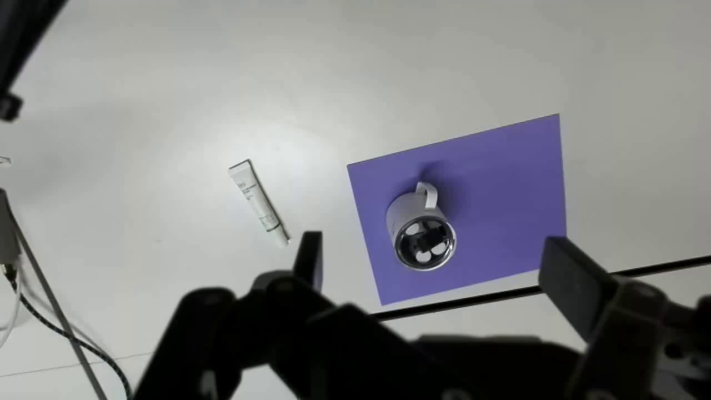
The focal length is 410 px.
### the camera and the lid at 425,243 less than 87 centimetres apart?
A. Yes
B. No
A. Yes

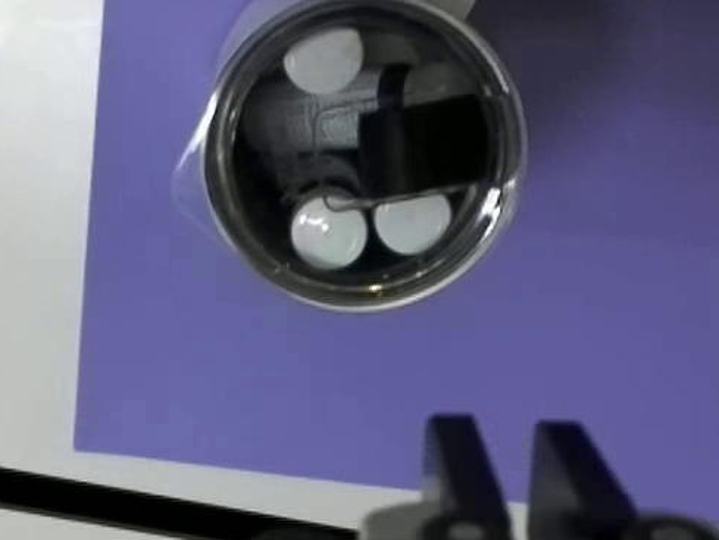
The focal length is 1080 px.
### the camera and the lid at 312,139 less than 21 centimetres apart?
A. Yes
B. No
B. No

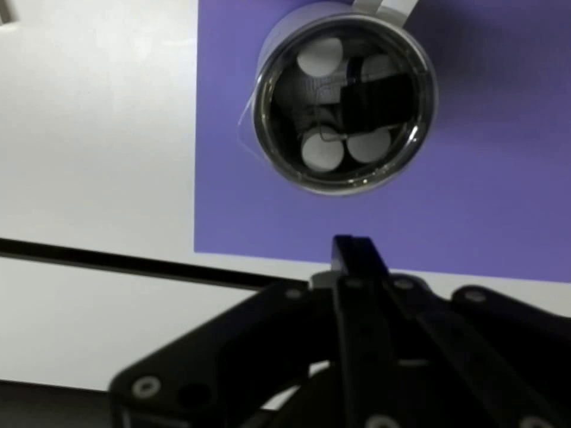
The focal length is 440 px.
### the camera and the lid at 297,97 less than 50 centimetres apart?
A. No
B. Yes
B. Yes

